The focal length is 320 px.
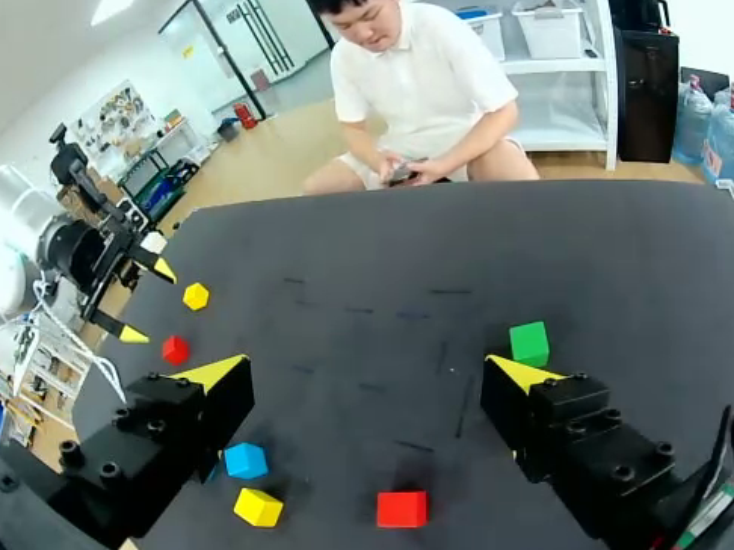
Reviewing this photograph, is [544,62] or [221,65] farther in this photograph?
[221,65]

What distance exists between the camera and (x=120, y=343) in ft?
1.821

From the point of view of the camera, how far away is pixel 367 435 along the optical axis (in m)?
0.266

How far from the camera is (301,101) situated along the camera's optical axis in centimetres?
379.8

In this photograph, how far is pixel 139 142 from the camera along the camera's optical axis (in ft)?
11.116

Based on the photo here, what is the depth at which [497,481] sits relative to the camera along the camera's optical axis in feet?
0.644

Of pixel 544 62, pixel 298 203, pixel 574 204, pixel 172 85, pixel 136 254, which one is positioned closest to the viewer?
pixel 574 204

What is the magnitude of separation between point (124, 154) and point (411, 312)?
474.6 centimetres

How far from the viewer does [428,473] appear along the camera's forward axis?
0.224 meters

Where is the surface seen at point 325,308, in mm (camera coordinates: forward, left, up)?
(384, 50, -41)

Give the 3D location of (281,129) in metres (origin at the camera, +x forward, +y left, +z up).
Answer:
(3.548, 1.069, 1.777)

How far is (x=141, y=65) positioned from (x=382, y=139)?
4734 mm

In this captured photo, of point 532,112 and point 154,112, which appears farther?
point 154,112

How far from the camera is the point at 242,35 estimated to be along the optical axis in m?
3.086

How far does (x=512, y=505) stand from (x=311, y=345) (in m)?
0.267

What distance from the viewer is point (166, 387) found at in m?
0.069

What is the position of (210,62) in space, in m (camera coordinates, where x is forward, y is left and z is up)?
(3.504, 2.347, 3.045)

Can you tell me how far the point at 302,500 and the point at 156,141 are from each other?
196.87 inches

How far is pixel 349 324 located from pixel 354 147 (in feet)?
2.546

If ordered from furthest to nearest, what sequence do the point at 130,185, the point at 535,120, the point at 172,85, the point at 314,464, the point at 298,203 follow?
the point at 172,85
the point at 130,185
the point at 535,120
the point at 298,203
the point at 314,464

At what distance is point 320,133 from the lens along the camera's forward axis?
2901mm

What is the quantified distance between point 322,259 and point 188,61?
5.195 metres
